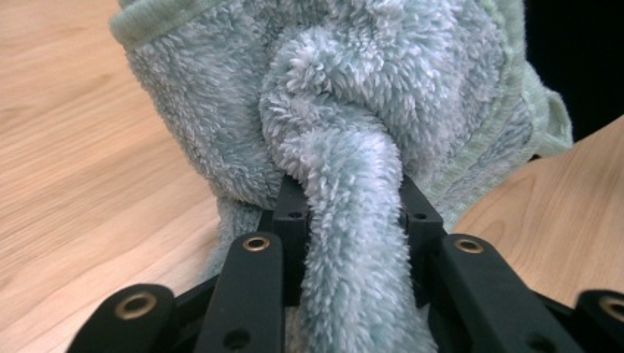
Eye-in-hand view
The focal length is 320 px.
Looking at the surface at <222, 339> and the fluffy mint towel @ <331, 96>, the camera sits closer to the surface at <222, 339>.
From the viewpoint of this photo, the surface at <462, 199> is 119 mm away.
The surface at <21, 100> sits 176 mm from the camera.
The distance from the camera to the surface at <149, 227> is 144 mm.
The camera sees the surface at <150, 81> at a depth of 83 mm.
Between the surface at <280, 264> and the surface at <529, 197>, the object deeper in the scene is the surface at <529, 197>.
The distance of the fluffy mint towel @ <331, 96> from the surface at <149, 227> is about 107 mm.
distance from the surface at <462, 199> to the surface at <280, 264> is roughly 83 mm
